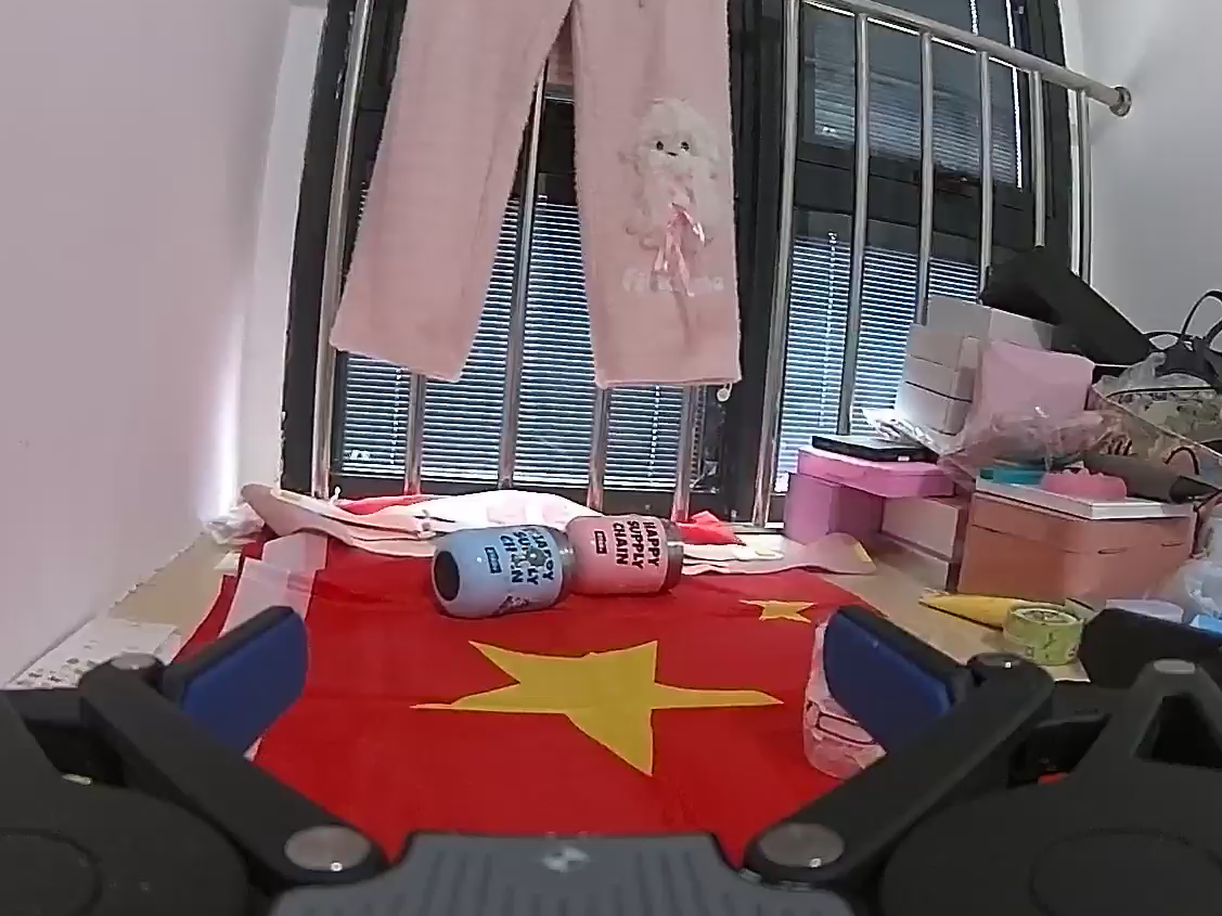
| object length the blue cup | 13 cm |
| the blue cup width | 8 cm |
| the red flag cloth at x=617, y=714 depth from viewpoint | 52 cm |
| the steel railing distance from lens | 129 cm |
